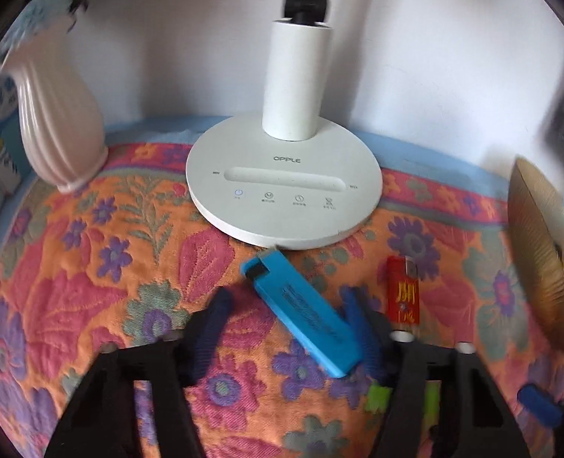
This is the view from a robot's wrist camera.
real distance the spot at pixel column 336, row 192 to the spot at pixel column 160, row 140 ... 17.7 centimetres.
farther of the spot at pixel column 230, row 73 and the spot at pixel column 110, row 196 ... The spot at pixel column 230, row 73.
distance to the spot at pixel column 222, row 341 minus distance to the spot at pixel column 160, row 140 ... -9.1 centimetres.
